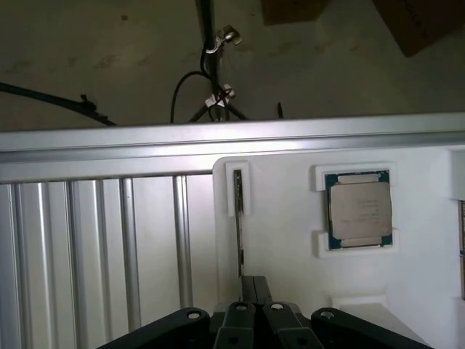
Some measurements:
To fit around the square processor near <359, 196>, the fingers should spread 4 centimeters.
